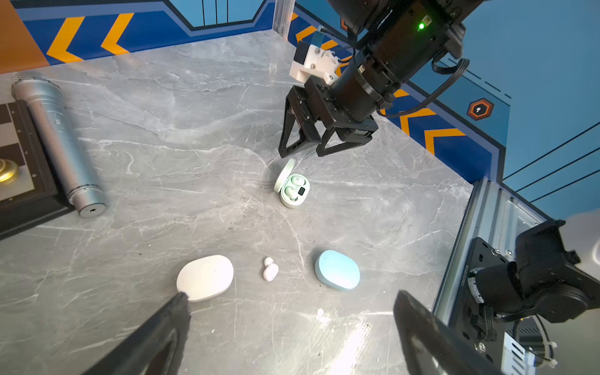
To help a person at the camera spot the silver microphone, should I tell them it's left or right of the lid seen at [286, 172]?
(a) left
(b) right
(a) left
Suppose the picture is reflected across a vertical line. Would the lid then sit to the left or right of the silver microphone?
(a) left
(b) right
(a) left
